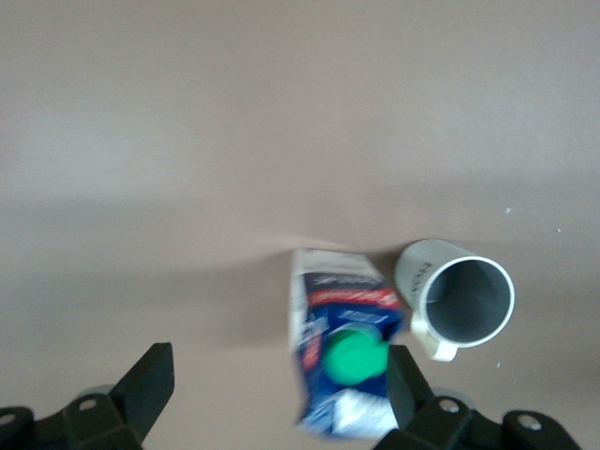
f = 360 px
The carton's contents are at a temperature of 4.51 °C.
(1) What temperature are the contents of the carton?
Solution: 4.51 °C
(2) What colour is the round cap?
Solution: Green
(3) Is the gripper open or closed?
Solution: The gripper is open.
(4) how much to nudge the hand left or right for the cup seen at column 457, row 297
I need it in centimeters. Just the number. Count right as positive.
Solution: 17.3
(5) Looking down the gripper's axis, how far ahead of the tips is the cup seen at column 457, row 297 in centimeters? Just the number.
Solution: 21.8
(6) What is the projected distance from the fingertips to the carton seen at column 342, row 352 along the approach direction in centimeters? Just the number.
Solution: 4.2
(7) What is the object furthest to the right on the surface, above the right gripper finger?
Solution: A mug
